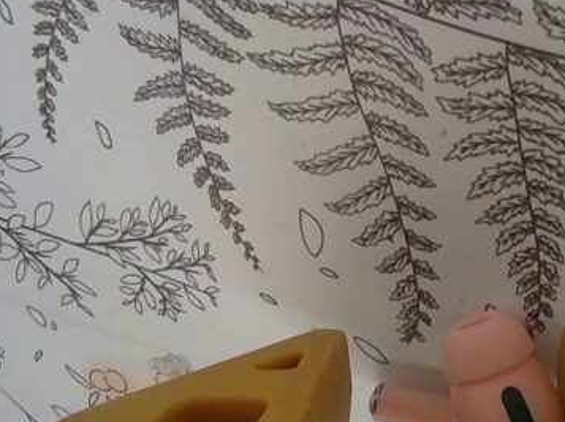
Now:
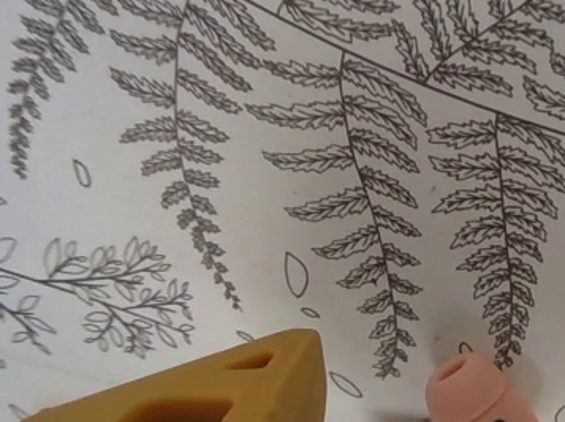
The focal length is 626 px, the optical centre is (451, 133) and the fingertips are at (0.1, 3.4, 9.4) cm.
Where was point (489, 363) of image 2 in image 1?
[517, 327]
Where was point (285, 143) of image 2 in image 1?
[289, 91]
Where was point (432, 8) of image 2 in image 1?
out of view
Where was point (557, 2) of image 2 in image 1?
out of view
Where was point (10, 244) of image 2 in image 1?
[49, 208]
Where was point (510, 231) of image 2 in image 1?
[531, 178]
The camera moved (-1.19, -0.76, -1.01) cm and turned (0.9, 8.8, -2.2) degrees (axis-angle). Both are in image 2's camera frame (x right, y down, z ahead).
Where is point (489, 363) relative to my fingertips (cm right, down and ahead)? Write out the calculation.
Same point in image 1: (517, 327)
Lens distortion: small
Corrected for the turn = (517, 327) rotated by (-0.9, -8.8, 2.2) degrees = (413, 338)
Shift in x = 413 - 489 = -76 px
Pixels from centre = 413 - 451 = -38 px
Depth = (focal length · move right - pixels from centre · move ahead) / shift = (626 · (-1.19) - (-38) · (-1.01)) / (-76) = (-744.94 - 38.38) / (-76) = -783.32 / (-76) = 10.3 cm
Right of the camera = (x - centre x) · depth / focal length = (489 - 451) · 10.3 / 626 = 0.6 cm
Down from the camera = (y - centre y) · depth / focal length = (363 - 133) · 10.3 / 626 = 3.8 cm
From the fingertips = (right, down, depth) - fingertips = (0.6, 3.8, 10.3) - (0.1, 3.4, 9.4) = (0.5, 0.4, 0.9) cm
Between the fingers? maybe
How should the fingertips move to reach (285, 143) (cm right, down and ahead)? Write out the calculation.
Same point in image 1: (289, 91)
Lens distortion: small
Corrected for the turn = (289, 91) rotated by (-0.9, -8.8, 2.2) degrees = (183, 90)
Shift in x = 183 - 285 = -102 px
Pixels from centre = 183 - 451 = -268 px
Depth = (focal length · move right - pixels from centre · move ahead) / shift = (626 · (-1.19) - (-268) · (-1.01)) / (-102) = (-744.94 - 270.68) / (-102) = -1015.62 / (-102) = 10.0 cm
Right of the camera = (x - centre x) · depth / focal length = (285 - 451) · 10.0 / 626 = -2.7 cm
Down from the camera = (y - centre y) · depth / focal length = (143 - 133) · 10.0 / 626 = 0.2 cm
From the fingertips = (right, down, depth) - fingertips = (-2.7, 0.2, 10.0) - (0.1, 3.4, 9.4) = (-2.8, -3.2, 0.6) cm
Between the fingers? no
